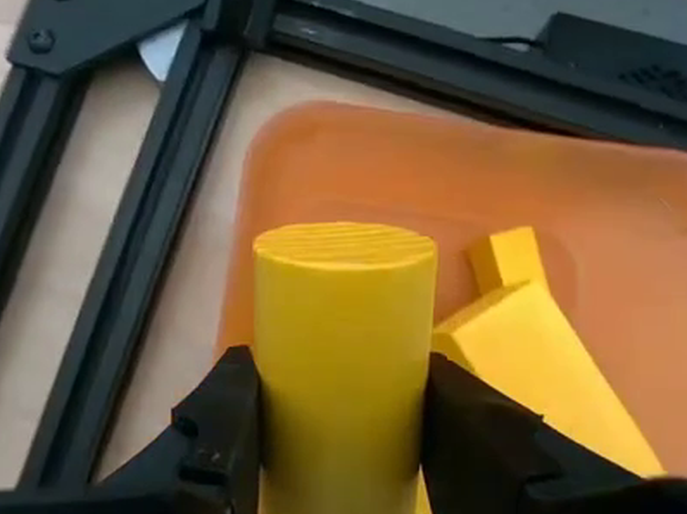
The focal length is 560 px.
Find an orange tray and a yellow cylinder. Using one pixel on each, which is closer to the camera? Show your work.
Orange tray: at (661, 285), depth ~ 20.3 cm
Yellow cylinder: at (342, 371), depth ~ 8.1 cm
Compare the depths: 8.1 < 20.3
Answer: yellow cylinder
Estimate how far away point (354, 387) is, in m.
0.082
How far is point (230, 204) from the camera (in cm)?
21.1
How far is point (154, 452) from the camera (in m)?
0.068
